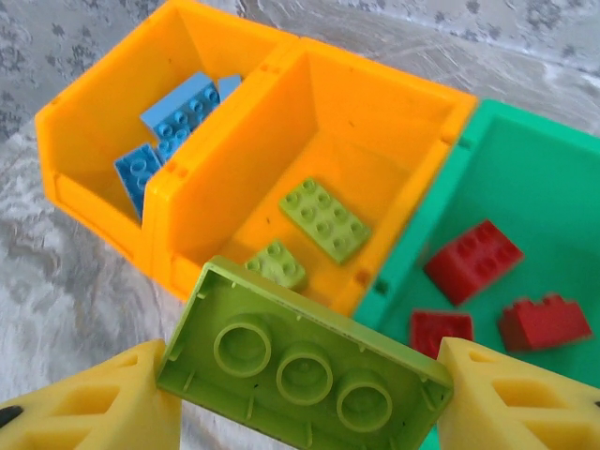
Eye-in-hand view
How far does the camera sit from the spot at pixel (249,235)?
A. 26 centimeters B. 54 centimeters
A
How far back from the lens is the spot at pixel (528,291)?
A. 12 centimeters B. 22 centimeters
B
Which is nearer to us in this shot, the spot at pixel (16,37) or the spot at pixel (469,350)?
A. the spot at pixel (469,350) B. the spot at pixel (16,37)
A
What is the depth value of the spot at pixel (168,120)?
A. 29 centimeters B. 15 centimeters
A
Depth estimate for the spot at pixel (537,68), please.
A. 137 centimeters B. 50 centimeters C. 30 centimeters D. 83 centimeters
C
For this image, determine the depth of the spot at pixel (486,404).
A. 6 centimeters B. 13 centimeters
A
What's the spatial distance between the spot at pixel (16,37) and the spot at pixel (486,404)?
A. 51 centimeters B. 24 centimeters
A
